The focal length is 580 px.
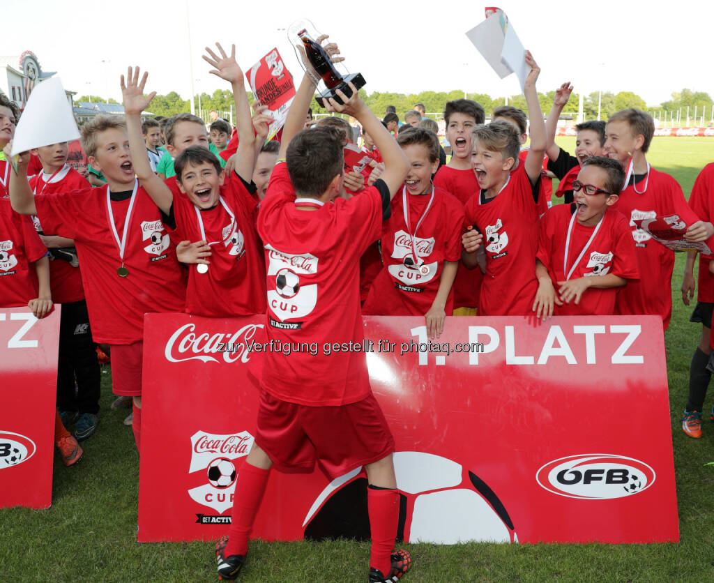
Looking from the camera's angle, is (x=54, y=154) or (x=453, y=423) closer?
(x=453, y=423)

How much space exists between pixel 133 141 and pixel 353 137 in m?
3.45

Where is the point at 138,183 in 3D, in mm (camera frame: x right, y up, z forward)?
(-1513, 751, 4023)

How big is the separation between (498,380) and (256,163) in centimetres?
241

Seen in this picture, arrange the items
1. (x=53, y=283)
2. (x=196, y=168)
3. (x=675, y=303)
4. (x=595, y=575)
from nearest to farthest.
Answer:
(x=595, y=575) → (x=196, y=168) → (x=53, y=283) → (x=675, y=303)

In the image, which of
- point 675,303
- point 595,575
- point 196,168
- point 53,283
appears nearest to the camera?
point 595,575

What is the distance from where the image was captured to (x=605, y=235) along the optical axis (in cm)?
374

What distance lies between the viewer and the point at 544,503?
3408mm

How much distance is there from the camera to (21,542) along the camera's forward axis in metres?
3.41

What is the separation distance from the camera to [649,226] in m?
3.76

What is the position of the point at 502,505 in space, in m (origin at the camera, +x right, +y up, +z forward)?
(0.85, -1.26, 3.42)

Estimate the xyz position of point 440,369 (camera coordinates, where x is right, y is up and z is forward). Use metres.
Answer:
(0.51, -0.48, 3.56)

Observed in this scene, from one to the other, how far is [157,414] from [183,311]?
788 mm

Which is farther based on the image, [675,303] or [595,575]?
[675,303]

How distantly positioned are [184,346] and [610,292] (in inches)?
109

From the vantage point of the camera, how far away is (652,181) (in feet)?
13.6

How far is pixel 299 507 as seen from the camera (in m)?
3.47

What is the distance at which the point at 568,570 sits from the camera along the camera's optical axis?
311 centimetres

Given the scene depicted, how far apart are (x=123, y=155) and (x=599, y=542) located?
3.84 m

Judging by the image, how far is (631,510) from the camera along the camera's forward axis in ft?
11.1

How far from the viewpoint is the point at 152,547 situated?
3.38 m

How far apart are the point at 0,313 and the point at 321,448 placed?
2506 mm

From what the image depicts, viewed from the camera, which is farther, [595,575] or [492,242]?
[492,242]
